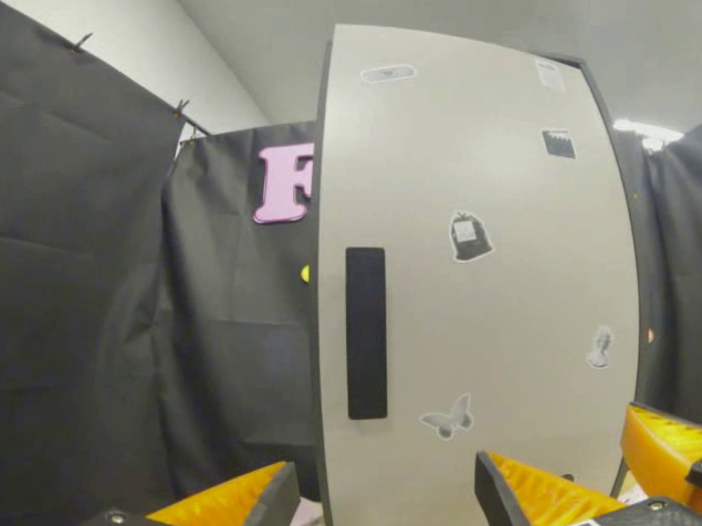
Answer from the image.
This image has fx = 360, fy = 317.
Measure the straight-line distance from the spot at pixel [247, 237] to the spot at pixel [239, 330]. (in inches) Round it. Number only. 13
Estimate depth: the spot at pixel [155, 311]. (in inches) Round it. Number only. 39
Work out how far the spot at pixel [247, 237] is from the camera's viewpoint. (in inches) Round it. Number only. 43
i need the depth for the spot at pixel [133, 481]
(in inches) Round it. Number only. 26
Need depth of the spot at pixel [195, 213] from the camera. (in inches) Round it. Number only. 44
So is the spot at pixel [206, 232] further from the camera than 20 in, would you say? yes
